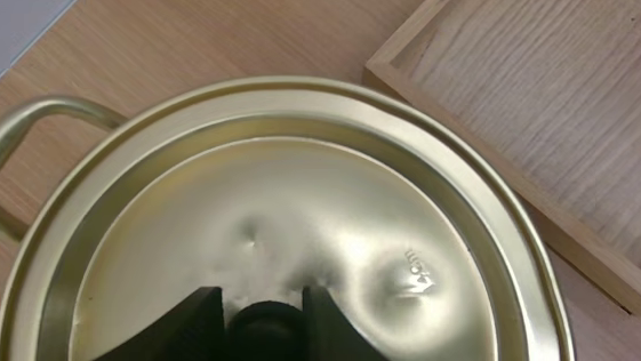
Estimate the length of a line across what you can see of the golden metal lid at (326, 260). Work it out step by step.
Physical size ≈ 16.1 cm
Opposite edges: (36, 220), (557, 292)
Size in the image = √((557 - 36)² + (292 - 220)²) = 526 px
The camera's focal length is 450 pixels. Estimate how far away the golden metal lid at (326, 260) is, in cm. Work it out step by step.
Depth = focal length × physical size / size in the image = 450 × 16.1 / 526 = 13.8 cm
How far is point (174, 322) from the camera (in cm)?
10.0
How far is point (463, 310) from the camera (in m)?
0.131
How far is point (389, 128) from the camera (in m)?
0.138
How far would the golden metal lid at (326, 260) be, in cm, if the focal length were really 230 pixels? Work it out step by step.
Depth = focal length × physical size / size in the image = 230 × 16.1 / 526 = 7.0 cm
